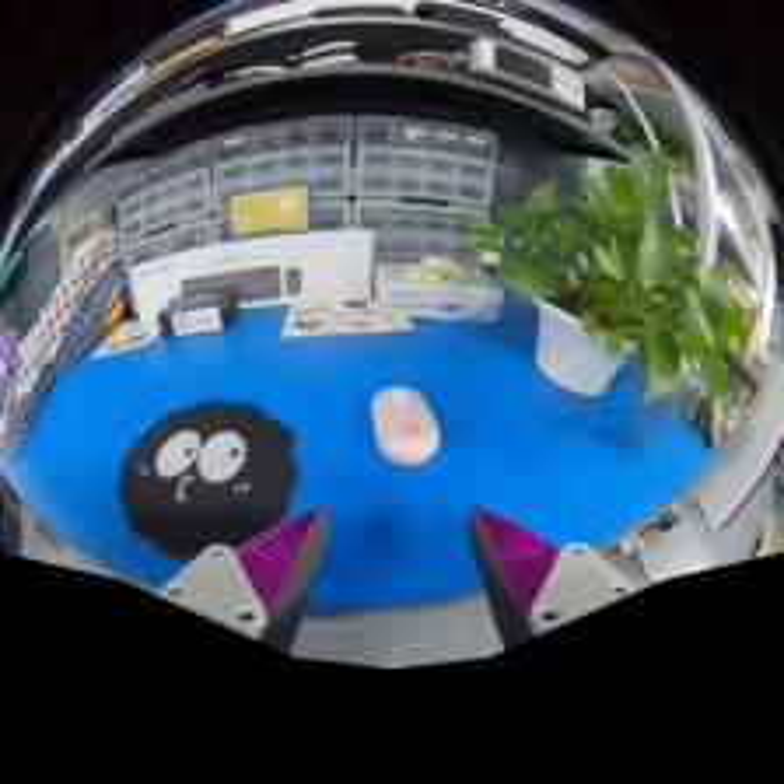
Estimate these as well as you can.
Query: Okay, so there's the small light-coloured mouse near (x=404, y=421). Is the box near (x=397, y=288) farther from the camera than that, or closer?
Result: farther
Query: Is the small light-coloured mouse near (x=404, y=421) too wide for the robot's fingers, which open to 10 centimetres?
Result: no
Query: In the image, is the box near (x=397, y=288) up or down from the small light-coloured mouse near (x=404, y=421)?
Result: up
